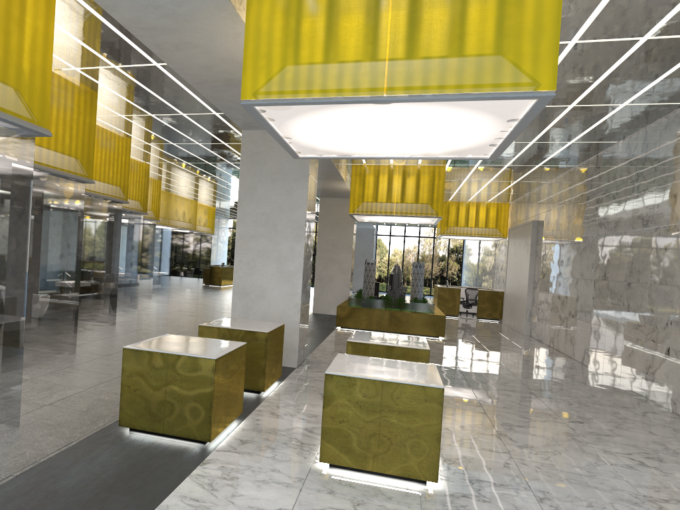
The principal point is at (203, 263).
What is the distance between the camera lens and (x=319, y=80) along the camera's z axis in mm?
6024

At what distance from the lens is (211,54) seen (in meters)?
8.30

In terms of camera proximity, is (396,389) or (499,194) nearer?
(396,389)

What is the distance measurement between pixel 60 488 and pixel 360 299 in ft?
54.3

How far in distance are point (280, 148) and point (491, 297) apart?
20.2 metres

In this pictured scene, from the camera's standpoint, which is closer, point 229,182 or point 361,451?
point 361,451

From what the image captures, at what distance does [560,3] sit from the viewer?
5.30 m

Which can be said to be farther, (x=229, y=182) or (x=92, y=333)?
(x=229, y=182)

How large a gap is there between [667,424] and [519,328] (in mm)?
14561

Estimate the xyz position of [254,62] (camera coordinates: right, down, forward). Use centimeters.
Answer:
(58, -222, 626)

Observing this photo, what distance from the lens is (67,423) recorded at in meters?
7.76

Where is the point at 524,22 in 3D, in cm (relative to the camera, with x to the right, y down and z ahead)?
(308, -229, 539)

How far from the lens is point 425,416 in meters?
6.23

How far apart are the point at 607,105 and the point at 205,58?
856 cm

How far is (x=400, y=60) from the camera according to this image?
5.76 m

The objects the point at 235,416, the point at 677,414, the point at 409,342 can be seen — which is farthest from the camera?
the point at 677,414

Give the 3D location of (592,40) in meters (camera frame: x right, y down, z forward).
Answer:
(5.74, -3.27, 8.32)

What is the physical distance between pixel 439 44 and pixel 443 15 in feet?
0.92

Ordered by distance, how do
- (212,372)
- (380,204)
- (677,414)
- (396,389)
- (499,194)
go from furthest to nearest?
(499,194)
(380,204)
(677,414)
(212,372)
(396,389)

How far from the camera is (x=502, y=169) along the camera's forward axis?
19.4 meters

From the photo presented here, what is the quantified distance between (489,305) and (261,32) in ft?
86.0

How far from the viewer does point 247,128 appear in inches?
511

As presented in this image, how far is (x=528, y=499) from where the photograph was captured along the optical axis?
242 inches
